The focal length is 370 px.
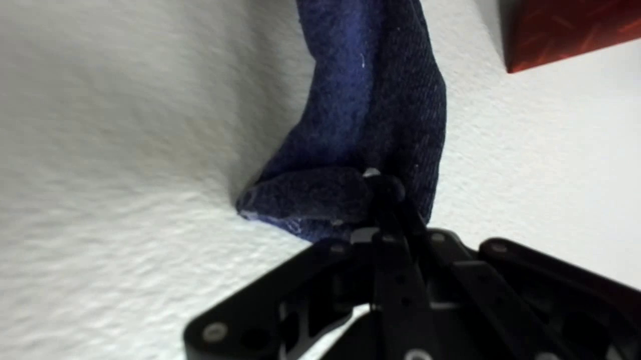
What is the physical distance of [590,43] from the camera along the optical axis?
368 millimetres

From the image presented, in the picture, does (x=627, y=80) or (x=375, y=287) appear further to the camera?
(x=627, y=80)

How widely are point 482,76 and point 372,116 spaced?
0.242 metres

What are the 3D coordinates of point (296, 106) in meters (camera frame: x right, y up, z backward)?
(-0.017, 0.046, -0.224)

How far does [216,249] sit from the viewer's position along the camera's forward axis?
0.617 ft

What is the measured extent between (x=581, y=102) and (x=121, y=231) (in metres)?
0.635

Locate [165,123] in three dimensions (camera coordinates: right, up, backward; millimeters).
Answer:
(-77, 28, -178)

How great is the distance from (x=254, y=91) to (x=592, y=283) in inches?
6.89

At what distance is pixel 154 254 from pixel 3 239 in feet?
0.179

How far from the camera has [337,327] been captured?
0.405ft

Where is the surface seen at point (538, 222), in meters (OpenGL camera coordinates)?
(0.236, -0.045, -0.403)

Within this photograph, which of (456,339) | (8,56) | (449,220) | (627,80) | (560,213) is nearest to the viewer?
(456,339)

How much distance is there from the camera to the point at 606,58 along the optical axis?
0.669 meters

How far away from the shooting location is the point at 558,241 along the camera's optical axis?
0.436 m

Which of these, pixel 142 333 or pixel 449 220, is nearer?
pixel 142 333

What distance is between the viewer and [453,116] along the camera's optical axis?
0.318 meters

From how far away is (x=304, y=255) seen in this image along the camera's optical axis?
11.5 cm

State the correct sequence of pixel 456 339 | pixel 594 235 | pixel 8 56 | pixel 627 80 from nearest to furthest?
pixel 456 339
pixel 8 56
pixel 594 235
pixel 627 80

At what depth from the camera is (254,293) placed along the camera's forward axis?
9.8 centimetres

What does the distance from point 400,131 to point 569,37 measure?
318mm

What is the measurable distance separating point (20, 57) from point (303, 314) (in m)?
0.152

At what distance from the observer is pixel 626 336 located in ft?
0.291

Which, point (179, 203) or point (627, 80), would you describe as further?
point (627, 80)
